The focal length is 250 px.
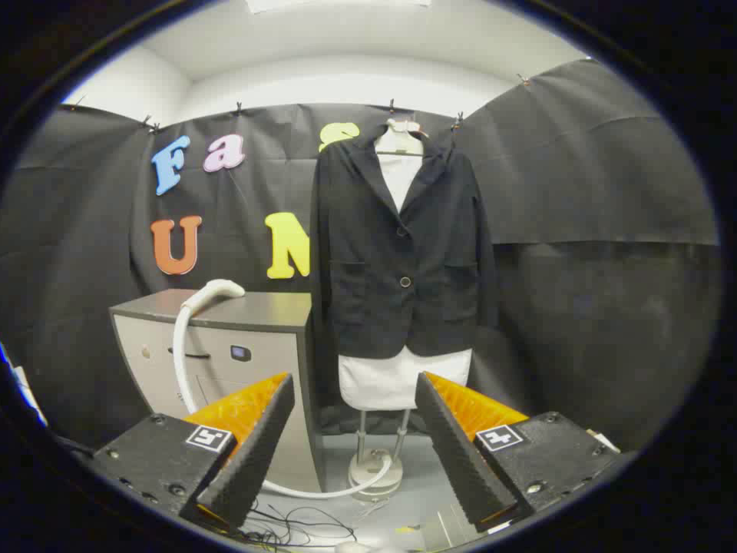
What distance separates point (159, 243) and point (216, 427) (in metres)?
1.21

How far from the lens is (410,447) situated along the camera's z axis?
100.2cm

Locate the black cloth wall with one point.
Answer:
(589,230)

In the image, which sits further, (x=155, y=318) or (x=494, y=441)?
(x=155, y=318)

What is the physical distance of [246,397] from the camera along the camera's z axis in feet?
0.34

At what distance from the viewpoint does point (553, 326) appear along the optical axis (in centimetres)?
61.4

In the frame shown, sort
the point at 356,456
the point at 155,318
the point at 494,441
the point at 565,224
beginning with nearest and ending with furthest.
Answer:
the point at 494,441, the point at 155,318, the point at 565,224, the point at 356,456

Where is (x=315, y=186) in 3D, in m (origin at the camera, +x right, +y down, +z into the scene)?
(-0.133, -0.268, 0.590)

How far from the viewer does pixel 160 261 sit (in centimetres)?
84.2

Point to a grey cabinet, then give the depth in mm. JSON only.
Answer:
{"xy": [229, 346], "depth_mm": 419}

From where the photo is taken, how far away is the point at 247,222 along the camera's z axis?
933 mm

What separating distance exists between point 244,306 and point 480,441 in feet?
1.90

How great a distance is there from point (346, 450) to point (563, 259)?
129.8 cm

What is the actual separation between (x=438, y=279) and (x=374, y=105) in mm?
1135

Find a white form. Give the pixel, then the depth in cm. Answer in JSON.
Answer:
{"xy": [391, 380], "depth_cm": 53.6}

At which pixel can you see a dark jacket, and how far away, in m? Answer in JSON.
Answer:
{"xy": [398, 260], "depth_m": 0.548}

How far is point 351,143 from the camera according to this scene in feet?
1.86

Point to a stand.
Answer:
(364, 435)

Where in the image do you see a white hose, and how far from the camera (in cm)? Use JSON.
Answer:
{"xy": [180, 361], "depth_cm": 32.0}

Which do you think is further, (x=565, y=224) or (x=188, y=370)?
(x=565, y=224)

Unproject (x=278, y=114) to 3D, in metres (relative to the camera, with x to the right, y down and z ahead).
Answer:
(-0.426, -0.915, 0.886)

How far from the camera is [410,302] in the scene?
21.02 inches

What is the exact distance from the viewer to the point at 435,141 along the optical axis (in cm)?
108.2
